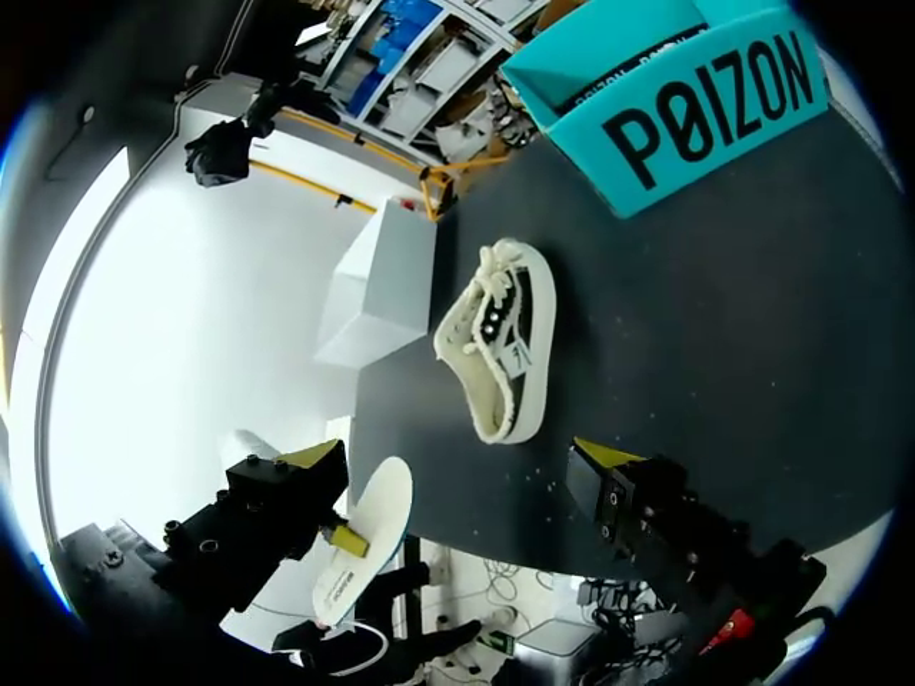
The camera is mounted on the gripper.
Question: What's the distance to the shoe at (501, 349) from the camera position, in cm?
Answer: 31.5

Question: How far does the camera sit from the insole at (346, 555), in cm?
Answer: 26.3

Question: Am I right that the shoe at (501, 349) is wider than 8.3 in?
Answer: Nope.

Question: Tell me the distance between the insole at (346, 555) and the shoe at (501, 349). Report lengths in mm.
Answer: 297

